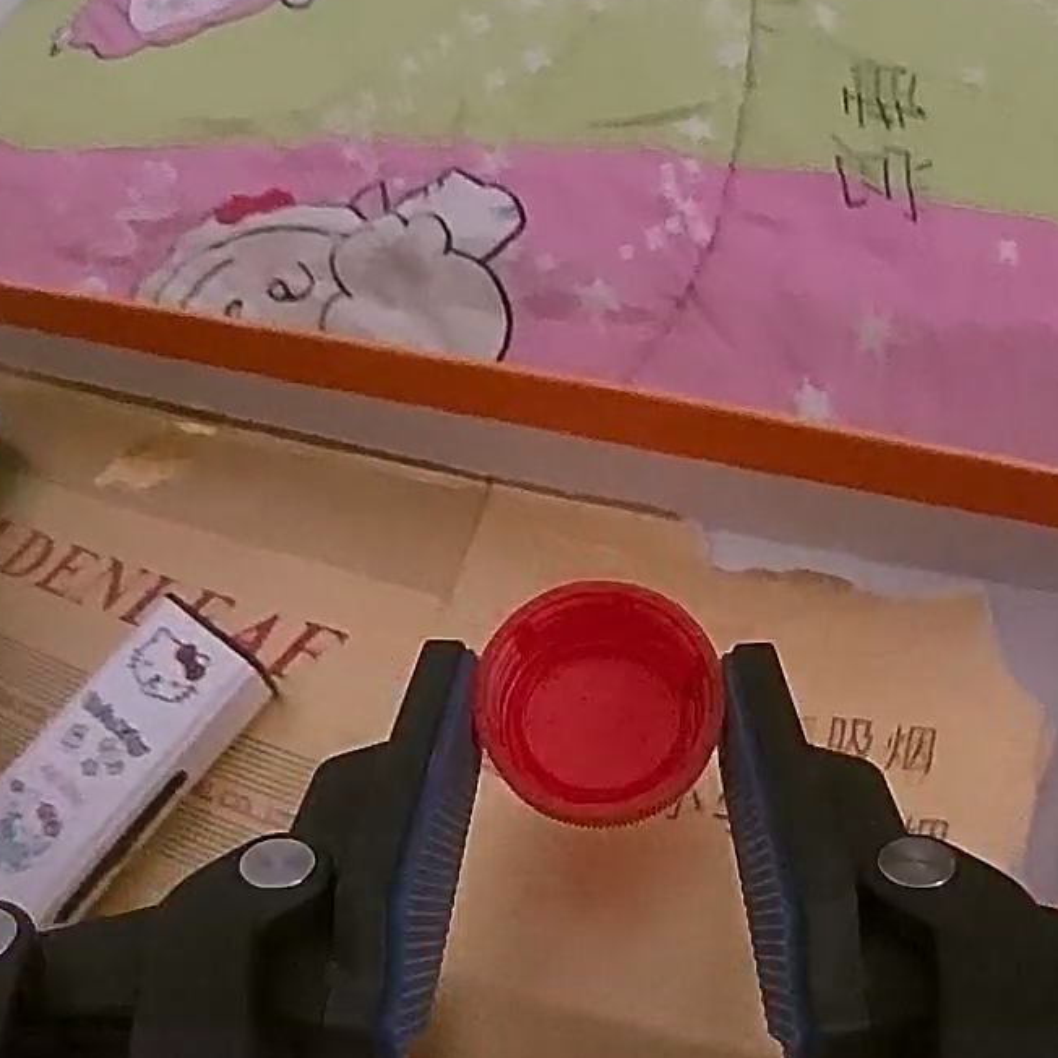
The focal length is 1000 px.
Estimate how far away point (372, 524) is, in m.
0.18
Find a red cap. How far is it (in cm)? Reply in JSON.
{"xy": [597, 698], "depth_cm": 11.8}
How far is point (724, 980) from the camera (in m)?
0.13
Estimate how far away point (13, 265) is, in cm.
23.9
